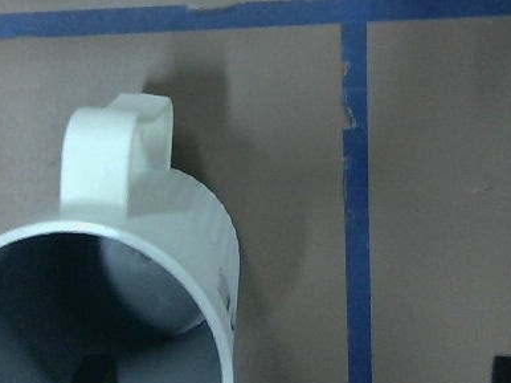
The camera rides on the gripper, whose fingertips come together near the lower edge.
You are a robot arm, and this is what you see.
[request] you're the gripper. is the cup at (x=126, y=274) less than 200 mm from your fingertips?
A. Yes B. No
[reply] A.
